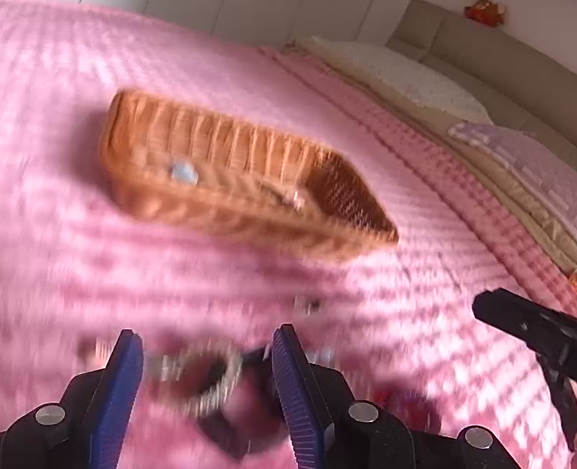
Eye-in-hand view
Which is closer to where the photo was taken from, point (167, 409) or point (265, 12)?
Point (167, 409), I think.
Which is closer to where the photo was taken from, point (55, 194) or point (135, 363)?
Point (135, 363), I think.
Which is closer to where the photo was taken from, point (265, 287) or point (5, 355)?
Point (5, 355), I think.
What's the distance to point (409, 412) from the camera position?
That's 28.7cm.
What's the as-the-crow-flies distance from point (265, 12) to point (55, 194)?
About 221.7cm apart.
